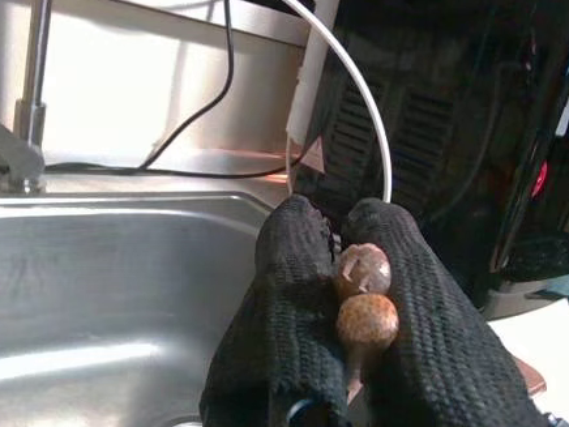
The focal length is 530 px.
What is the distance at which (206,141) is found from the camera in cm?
71.0

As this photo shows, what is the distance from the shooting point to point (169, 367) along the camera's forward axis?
1.941ft

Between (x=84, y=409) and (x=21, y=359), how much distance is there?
0.080 m

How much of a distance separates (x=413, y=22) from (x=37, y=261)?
0.442 m

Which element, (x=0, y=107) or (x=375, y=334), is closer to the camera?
(x=375, y=334)

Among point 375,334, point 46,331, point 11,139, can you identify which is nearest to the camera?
point 375,334

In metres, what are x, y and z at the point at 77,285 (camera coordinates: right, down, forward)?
(-0.214, 0.074, 0.541)

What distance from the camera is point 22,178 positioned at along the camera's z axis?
50.8cm

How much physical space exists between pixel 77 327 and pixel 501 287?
43.1 centimetres

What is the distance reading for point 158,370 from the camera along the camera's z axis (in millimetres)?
587

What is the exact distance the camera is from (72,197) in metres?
0.525

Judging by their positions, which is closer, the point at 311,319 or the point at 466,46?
the point at 311,319

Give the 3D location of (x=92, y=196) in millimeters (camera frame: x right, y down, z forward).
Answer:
(-200, -17, 541)

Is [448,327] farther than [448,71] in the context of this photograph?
No

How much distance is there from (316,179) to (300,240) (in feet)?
1.792

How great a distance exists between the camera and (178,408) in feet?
1.811

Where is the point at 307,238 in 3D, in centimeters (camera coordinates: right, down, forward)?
(0.4, 0.4, 8.3)

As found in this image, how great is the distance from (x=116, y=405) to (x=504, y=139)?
45.5cm

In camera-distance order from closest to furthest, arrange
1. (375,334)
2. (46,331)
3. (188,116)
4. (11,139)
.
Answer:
(375,334) < (11,139) < (46,331) < (188,116)

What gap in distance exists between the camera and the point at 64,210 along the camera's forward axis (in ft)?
1.667

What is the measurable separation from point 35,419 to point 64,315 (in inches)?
3.99

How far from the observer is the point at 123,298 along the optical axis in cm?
57.8

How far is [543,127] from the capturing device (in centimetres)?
43.9
